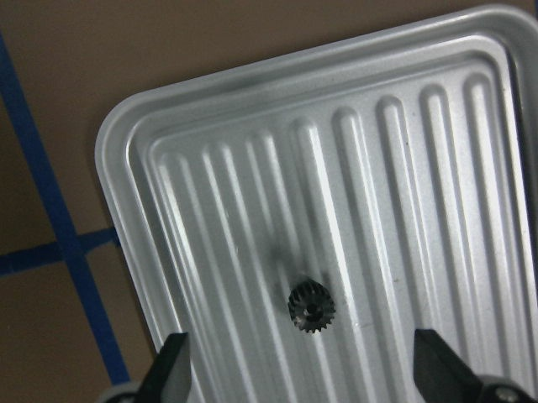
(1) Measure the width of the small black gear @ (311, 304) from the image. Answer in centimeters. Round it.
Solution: 2 cm
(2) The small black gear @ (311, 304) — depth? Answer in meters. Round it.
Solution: 0.18 m
